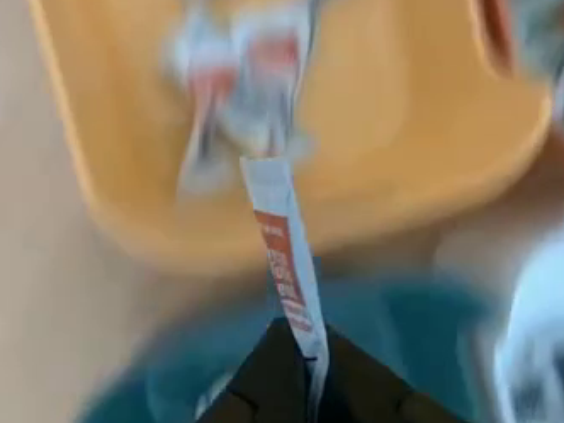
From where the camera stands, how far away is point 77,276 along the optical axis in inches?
9.00

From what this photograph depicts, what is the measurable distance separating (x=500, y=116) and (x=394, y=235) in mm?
75

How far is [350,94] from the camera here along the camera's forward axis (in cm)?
23.9

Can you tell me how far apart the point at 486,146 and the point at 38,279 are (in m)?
0.182

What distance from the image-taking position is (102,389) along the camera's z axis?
23.5cm

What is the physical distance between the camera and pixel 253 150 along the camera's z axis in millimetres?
232

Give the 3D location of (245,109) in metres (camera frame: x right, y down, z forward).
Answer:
(-0.015, -0.042, 0.229)

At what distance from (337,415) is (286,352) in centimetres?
1.5

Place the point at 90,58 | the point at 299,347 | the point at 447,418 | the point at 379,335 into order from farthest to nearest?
the point at 379,335 > the point at 90,58 > the point at 299,347 > the point at 447,418

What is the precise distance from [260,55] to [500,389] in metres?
0.184

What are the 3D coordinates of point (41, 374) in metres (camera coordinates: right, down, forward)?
(-0.105, 0.071, 0.230)

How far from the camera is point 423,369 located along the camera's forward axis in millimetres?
246

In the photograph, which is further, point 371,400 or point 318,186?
point 318,186

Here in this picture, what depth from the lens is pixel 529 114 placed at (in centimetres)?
17.6

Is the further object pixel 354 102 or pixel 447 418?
pixel 354 102

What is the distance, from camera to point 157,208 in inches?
8.63

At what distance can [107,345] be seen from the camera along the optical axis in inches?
9.19

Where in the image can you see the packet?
(296, 313)

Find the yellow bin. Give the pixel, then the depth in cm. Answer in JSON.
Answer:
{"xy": [240, 50], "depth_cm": 22.6}
